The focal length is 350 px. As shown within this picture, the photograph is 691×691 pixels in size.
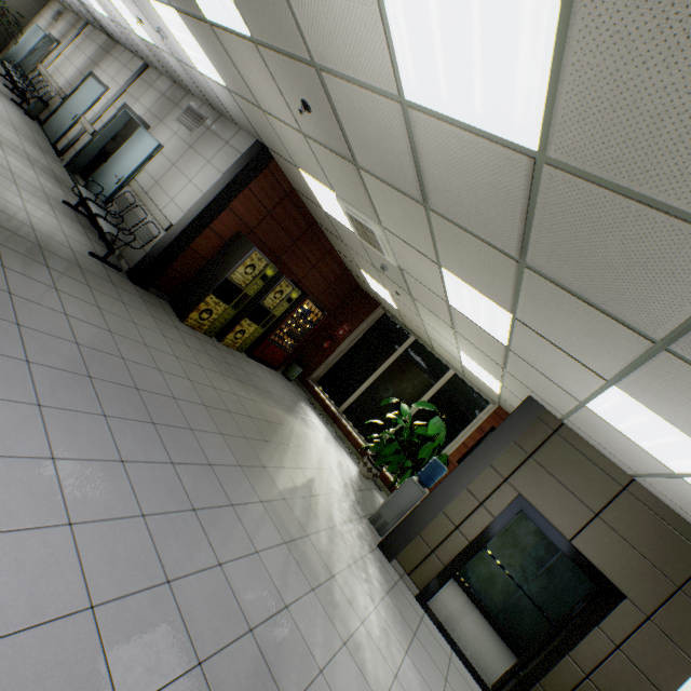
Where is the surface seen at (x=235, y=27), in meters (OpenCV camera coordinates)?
(-1.04, -3.01, 3.28)

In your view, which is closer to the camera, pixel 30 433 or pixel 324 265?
pixel 30 433

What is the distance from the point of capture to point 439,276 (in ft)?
14.0

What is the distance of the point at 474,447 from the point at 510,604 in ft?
11.2

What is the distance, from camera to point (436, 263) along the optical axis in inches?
159

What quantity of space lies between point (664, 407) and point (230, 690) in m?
3.54

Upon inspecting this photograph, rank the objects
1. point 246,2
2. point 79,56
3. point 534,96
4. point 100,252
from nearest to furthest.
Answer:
point 534,96 < point 246,2 < point 100,252 < point 79,56

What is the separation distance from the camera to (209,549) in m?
2.74

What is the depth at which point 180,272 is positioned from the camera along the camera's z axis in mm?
6438

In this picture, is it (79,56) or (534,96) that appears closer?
(534,96)

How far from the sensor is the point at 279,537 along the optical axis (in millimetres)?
3561

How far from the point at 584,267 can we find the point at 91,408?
3844 millimetres

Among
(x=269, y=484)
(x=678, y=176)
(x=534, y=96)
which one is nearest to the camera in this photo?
(x=678, y=176)

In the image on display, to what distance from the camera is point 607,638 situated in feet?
13.5

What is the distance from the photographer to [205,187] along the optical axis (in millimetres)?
6152

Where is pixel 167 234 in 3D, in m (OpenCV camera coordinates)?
(-3.10, -1.93, 6.04)

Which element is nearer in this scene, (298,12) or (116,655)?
(116,655)

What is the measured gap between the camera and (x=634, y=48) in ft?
3.71

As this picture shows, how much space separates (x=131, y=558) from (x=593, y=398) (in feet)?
13.9

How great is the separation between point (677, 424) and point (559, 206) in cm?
213

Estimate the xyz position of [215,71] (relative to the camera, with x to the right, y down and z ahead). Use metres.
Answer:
(-1.83, -3.85, 4.86)

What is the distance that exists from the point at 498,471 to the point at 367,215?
4117 millimetres

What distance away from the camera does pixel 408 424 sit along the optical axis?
7672mm
